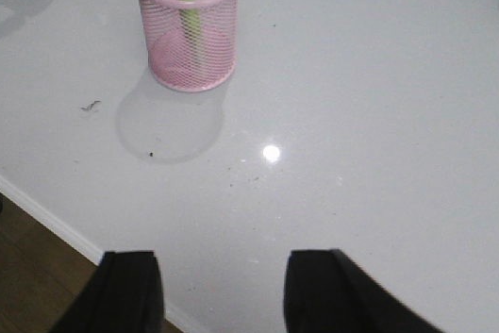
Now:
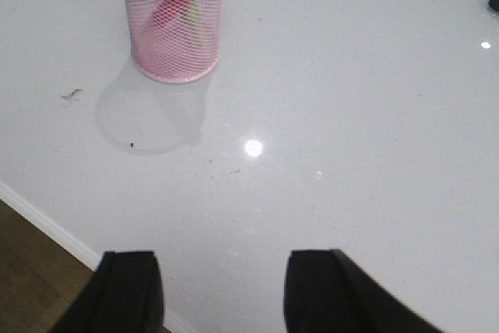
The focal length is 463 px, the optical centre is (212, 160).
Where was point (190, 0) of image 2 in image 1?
[204, 9]
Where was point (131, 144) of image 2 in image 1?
[150, 154]
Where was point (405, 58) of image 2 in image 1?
[423, 60]
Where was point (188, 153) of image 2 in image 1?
[206, 161]
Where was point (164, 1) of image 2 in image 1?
[180, 11]
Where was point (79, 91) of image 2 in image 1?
[98, 102]
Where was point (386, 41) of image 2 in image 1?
[404, 43]
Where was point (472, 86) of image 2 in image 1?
[494, 85]
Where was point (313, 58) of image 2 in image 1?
[330, 63]
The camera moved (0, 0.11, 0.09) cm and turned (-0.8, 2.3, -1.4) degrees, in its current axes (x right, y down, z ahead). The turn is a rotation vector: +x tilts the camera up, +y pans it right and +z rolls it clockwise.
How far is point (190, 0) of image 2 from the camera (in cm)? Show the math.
Same point in image 1: (204, 9)
Lens distortion: small
With the camera's turn undone = (204, 9) rotated by (0.8, -2.3, 1.4) degrees = (189, 1)
Disparity in x = 189 - 190 = -1 px, too small to triangulate
Estimated depth ≈ 33.4 cm
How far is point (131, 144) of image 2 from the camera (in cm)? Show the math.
Same point in image 1: (150, 154)
Lens distortion: small
With the camera's turn undone = (150, 154) rotated by (0.8, -2.3, 1.4) degrees = (131, 146)
Disparity in y = 146 - 144 = 2 px, too small to triangulate
Estimated depth ≈ 37.6 cm
